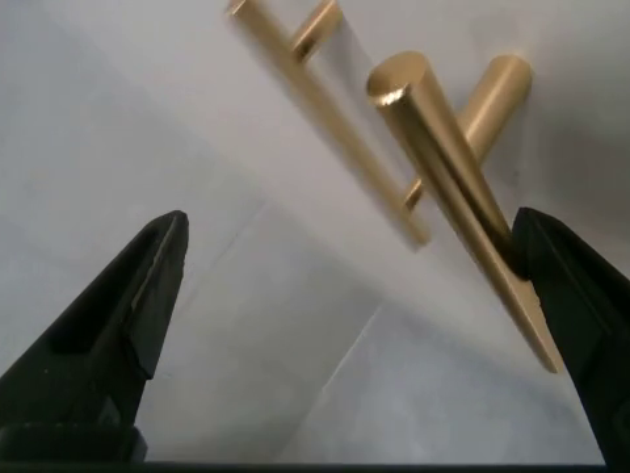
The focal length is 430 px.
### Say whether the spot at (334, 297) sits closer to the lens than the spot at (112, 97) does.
No.

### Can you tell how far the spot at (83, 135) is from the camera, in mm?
About 447 mm.

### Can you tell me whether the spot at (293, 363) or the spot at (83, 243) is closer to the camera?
Going with the spot at (83, 243).

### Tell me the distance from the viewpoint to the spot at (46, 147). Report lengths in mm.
About 434 mm from the camera.

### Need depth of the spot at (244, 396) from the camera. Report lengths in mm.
It's roughly 738 mm from the lens.

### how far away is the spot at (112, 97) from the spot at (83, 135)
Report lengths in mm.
It comes to 50 mm.

